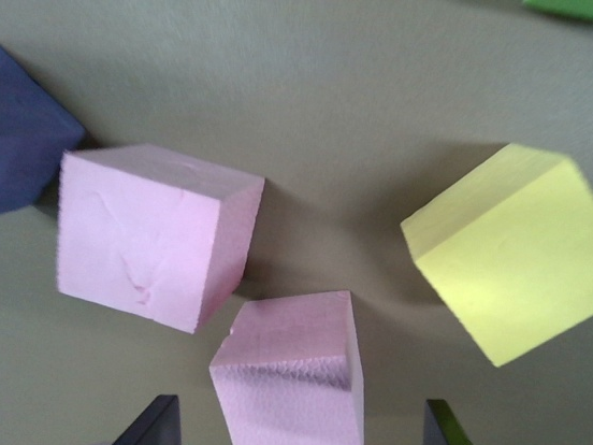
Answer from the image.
- After rotating the frame by 180°, which direction from the blue block at (x=28, y=131), right or left, would you look to find the pink block at (x=157, y=220)?
= left
- Imagine showing someone this image flipped left-to-right; which object would they see farther right, the pink block at (x=157, y=220) or the blue block at (x=28, y=131)?
= the blue block
